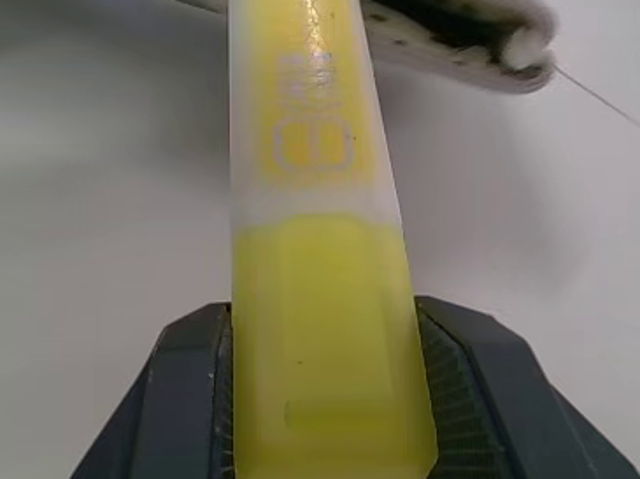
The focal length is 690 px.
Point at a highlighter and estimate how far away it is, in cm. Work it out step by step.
Position in the image: (318, 269)
Edges: (233, 215), (398, 212)
Size in the image = √((398 - 233)² + (215 - 212)²) = 165 px
True size ≈ 2.4 cm
Depth = focal length × true size / size in the image = 690 × 2.4 / 165 = 10.0 cm
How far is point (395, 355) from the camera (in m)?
0.09
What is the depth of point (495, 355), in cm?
7.4
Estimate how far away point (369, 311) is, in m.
0.09
